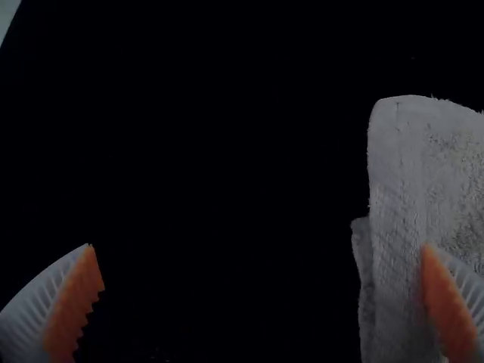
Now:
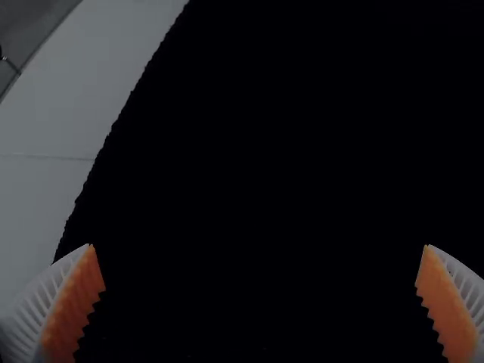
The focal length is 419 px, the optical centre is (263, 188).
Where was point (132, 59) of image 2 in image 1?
out of view
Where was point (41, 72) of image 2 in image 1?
out of view
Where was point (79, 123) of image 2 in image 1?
out of view
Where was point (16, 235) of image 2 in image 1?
out of view
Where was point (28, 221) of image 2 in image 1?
out of view
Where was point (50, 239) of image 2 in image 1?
out of view
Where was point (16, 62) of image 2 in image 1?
out of view
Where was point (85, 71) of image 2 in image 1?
out of view
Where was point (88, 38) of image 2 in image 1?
out of view
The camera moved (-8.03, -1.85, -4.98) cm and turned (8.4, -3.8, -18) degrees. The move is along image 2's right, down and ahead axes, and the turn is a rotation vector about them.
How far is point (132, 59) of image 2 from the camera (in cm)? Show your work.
Same point in image 1: out of view, so can't triangulate
Depth ≈ 40.1 cm
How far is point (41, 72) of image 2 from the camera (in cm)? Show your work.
Same point in image 1: out of view, so can't triangulate
Depth ≈ 41.1 cm
